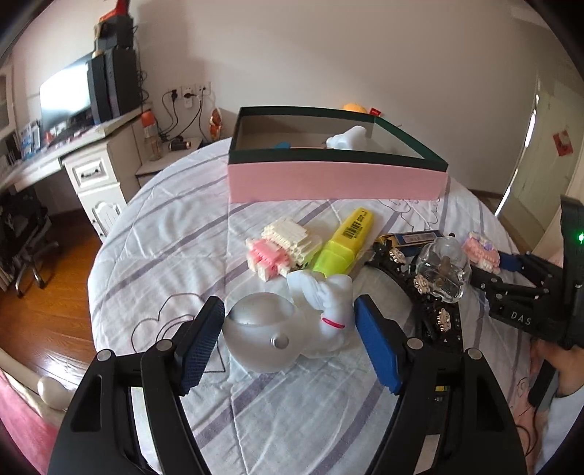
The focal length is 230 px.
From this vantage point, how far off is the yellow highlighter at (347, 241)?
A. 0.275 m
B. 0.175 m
B
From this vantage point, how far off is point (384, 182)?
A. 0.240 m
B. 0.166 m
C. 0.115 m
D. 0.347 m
A
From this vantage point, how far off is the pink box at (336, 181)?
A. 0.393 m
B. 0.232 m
B
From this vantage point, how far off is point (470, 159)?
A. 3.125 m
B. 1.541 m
B
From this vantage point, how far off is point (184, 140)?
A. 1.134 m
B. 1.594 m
A
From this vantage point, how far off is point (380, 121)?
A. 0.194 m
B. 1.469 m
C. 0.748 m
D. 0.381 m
D
